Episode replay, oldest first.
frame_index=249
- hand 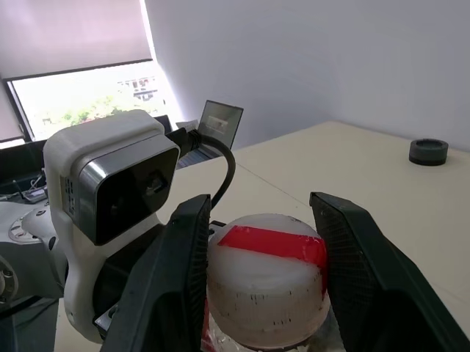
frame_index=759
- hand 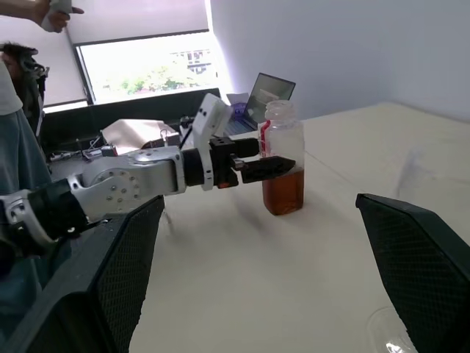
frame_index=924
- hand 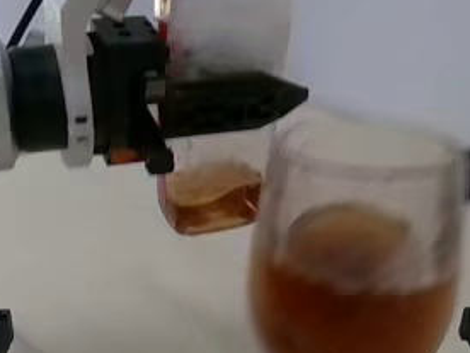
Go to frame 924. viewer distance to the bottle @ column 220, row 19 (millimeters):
296
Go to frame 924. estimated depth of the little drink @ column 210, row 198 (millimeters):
357
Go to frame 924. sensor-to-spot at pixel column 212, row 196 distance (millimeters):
357
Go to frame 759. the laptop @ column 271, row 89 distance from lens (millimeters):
1076
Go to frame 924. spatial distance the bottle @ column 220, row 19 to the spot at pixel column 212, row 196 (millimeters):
98
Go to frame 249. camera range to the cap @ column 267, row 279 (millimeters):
76
